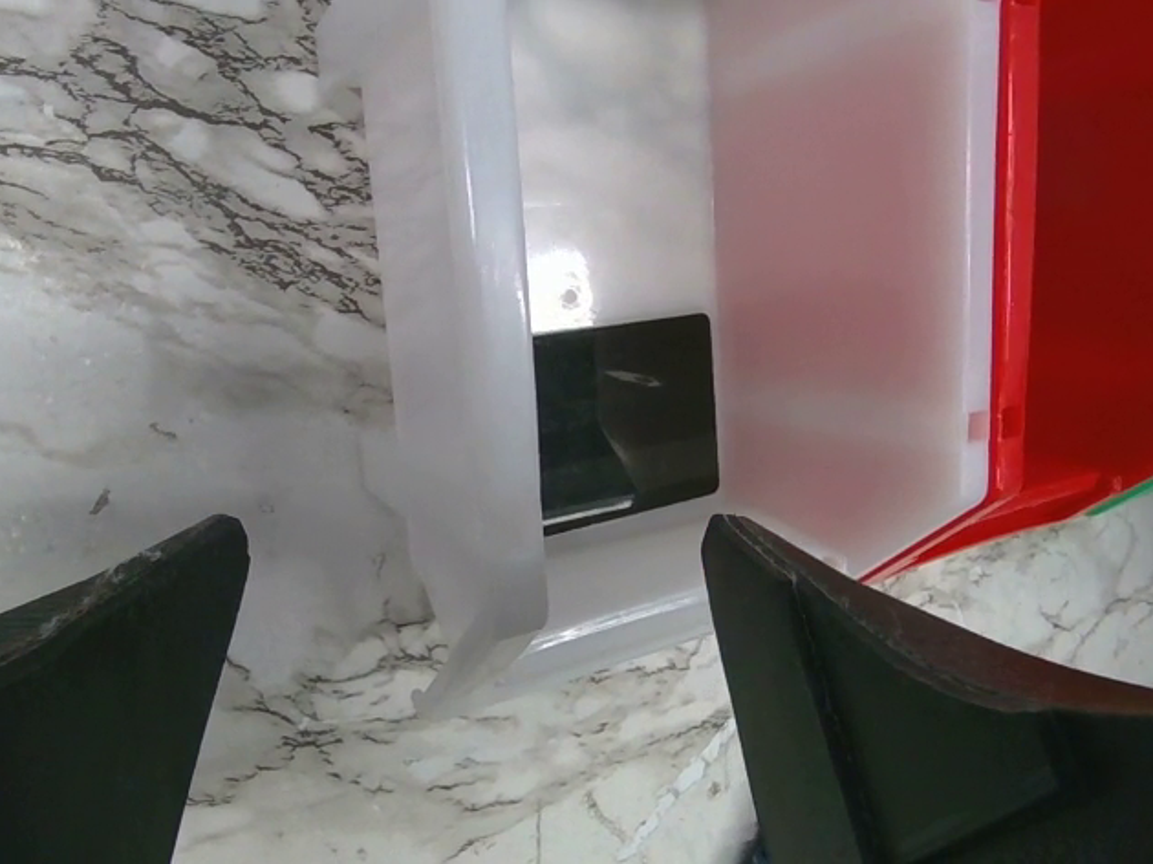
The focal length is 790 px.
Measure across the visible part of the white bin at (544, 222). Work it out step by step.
Physical size ≈ 13.2 cm
Edges: (390, 349), (991, 349)
Apparent size = 991 - 390 = 601 px
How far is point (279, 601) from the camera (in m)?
0.189
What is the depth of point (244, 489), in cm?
18.2
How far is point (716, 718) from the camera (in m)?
0.255
